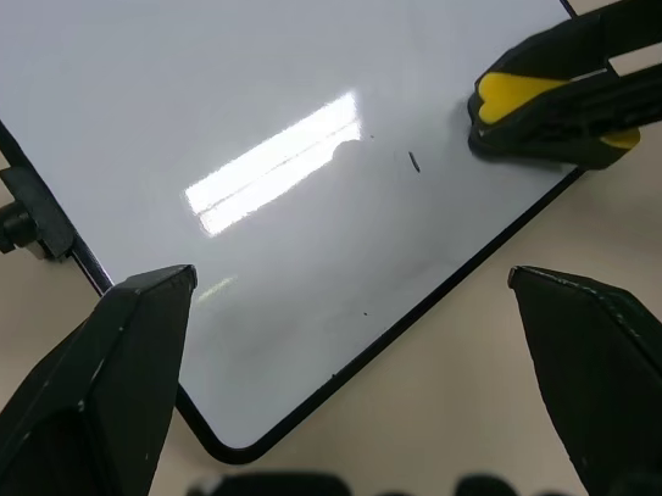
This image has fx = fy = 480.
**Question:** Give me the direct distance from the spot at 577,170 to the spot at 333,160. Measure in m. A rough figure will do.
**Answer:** 0.12 m

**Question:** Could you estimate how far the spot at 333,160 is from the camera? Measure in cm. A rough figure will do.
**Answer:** 19 cm

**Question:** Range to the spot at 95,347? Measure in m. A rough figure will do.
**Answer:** 0.06 m

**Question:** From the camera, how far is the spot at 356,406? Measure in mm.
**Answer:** 164 mm

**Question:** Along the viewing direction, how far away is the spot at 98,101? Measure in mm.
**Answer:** 158 mm

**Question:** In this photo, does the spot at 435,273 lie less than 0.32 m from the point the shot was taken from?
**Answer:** yep

